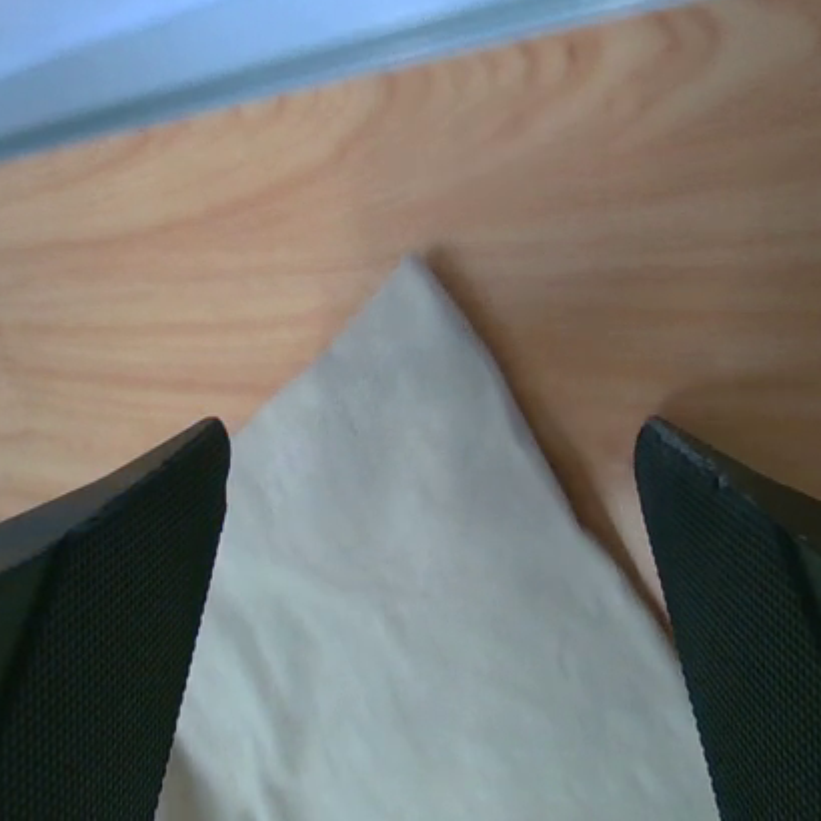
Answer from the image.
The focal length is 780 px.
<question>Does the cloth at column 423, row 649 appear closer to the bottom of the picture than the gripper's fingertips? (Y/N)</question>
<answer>Y</answer>
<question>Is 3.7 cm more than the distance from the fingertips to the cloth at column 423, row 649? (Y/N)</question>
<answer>N</answer>
